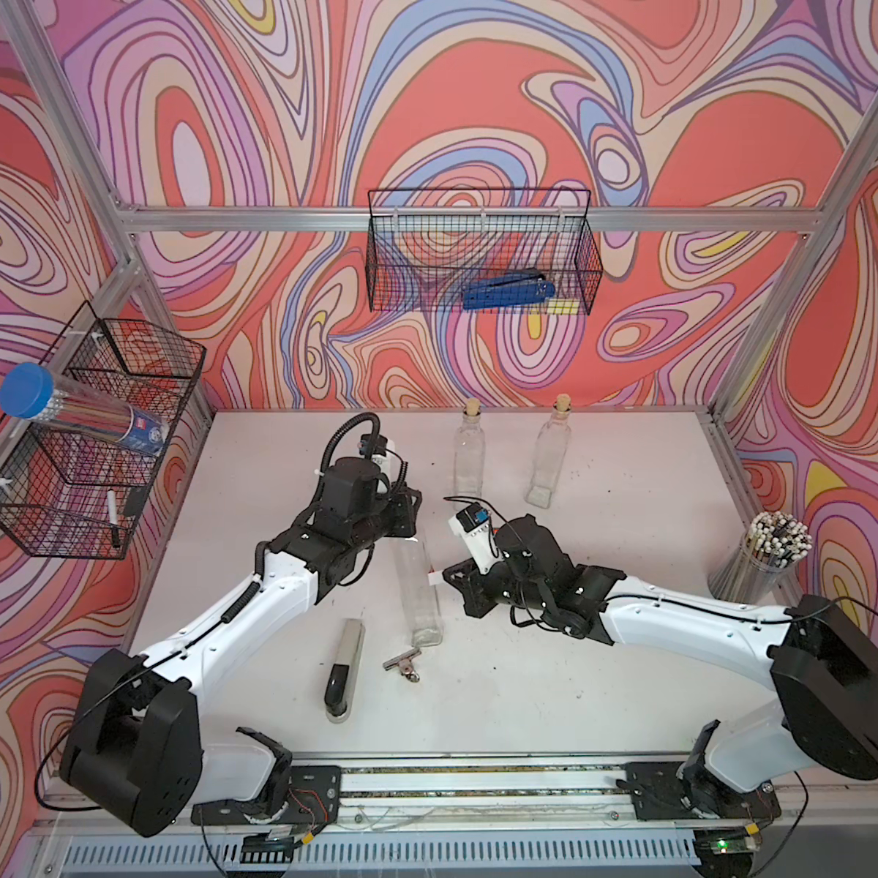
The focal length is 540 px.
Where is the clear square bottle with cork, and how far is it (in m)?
(552, 451), 0.939 m
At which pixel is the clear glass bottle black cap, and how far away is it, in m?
(409, 564), 0.830 m
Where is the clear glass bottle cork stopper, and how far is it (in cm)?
(469, 430), 90.2 cm
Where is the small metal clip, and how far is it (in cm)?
(404, 662), 85.8 cm
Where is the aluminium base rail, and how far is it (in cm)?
(552, 790), 76.4 cm
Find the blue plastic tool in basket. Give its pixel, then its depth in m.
(526, 290), 0.916 m
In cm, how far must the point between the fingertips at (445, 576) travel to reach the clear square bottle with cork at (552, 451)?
29.4
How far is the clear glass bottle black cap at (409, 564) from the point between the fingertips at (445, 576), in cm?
5.9
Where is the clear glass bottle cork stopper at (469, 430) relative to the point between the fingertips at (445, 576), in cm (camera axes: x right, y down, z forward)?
4.1, -23.0, 7.7
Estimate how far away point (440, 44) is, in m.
0.751
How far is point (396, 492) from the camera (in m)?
0.749
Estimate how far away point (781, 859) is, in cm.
69.5
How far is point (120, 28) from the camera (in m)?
0.723
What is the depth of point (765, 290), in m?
1.037
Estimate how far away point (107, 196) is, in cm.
86.0
